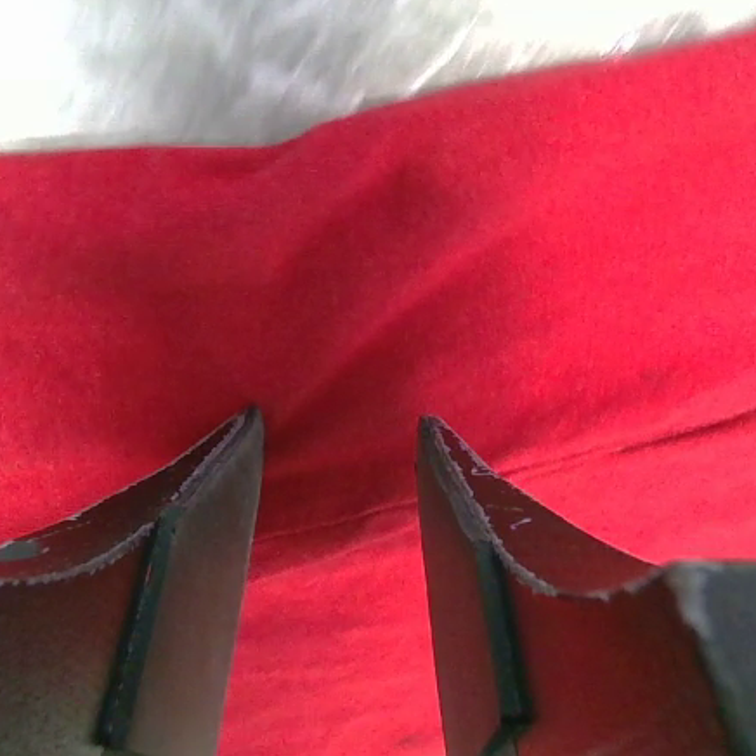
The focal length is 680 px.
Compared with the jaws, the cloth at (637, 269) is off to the right.
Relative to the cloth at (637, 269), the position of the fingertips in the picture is lower.
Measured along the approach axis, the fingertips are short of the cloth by 3.5 cm.
